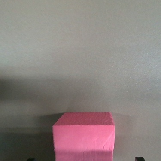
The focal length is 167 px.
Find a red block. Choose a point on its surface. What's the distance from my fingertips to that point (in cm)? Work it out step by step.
Where the fingertips would meet: pixel (86, 160), depth ~ 16.4 cm
Red block: pixel (83, 144), depth ~ 15.3 cm
Forward = object depth - fingertip depth = 15.3 - 16.4 = -1.1 cm
Right of the fingertips ~ -0.2 cm
Down from the fingertips ~ -1.9 cm
Distance = sqrt(forward**2 + right**2 + down**2) = sqrt((-1.1)**2 + (-0.2)**2 + (-1.9)**2) = 2.2 cm
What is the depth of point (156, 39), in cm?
20.2
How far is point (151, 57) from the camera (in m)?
0.205
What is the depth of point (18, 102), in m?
0.214
